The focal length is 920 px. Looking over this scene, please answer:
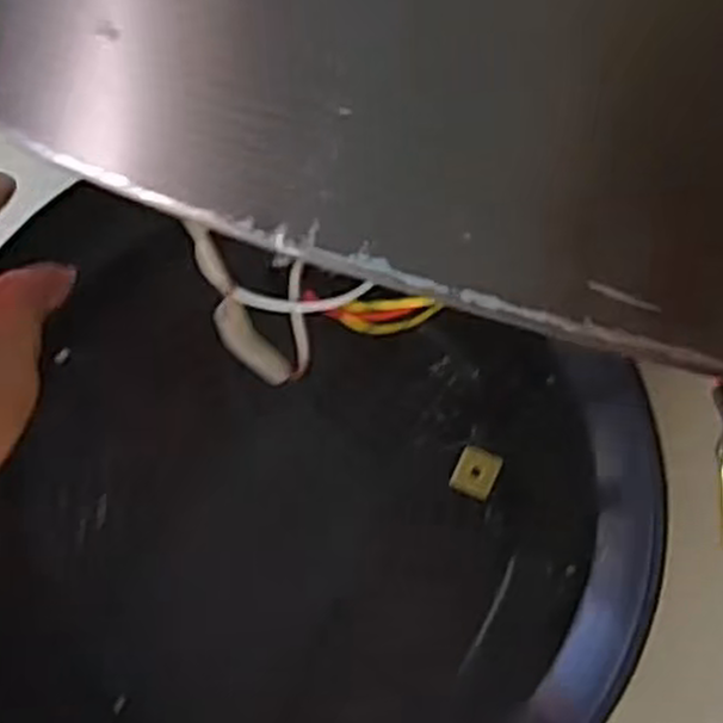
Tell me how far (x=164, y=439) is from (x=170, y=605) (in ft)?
0.207

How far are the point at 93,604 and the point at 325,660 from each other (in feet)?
0.296

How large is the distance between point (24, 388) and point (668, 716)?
26.4cm

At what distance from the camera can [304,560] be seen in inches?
13.53

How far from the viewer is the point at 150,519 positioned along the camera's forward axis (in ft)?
1.134

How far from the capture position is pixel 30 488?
0.338 meters

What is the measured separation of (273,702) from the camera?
0.334m

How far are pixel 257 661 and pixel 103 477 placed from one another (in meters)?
0.091

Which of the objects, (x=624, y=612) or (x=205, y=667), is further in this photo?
(x=205, y=667)

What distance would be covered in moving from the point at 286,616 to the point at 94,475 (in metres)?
0.090

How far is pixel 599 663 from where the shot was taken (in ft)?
1.001

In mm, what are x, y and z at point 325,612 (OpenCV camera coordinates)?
(-14, 98, 341)

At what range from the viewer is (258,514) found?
0.345 metres

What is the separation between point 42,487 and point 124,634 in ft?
0.207

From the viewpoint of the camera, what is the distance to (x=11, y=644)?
32.6 cm

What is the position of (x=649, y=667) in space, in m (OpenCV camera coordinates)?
(0.112, 0.121, 0.342)

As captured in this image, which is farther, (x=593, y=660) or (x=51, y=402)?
(x=51, y=402)

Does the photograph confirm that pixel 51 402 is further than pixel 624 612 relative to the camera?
Yes

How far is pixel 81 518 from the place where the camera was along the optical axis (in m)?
0.342

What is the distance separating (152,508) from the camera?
1.133 feet

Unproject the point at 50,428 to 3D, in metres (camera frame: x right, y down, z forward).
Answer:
(-0.116, 0.028, 0.343)
